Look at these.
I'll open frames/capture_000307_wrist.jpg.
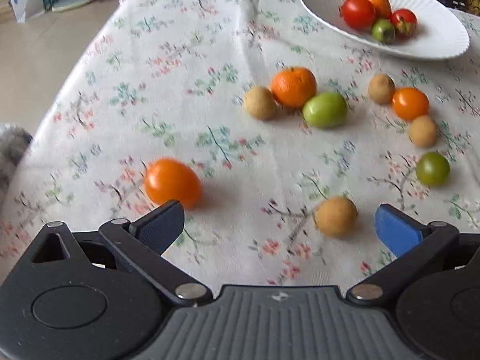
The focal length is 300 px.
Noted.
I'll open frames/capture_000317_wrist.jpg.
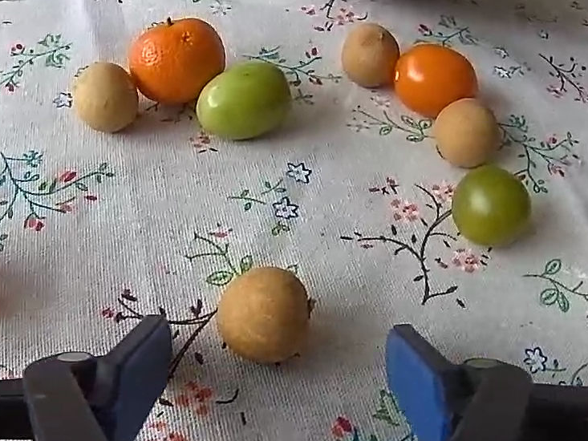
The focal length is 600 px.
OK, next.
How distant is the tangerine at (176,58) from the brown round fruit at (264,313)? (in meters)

0.108

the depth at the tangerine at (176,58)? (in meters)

0.215

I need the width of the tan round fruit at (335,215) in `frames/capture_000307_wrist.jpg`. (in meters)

0.026

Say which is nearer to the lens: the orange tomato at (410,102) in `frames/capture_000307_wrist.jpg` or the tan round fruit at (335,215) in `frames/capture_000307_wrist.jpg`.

tan round fruit

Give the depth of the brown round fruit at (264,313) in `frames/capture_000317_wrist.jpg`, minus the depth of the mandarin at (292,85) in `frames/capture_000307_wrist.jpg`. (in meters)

-0.080

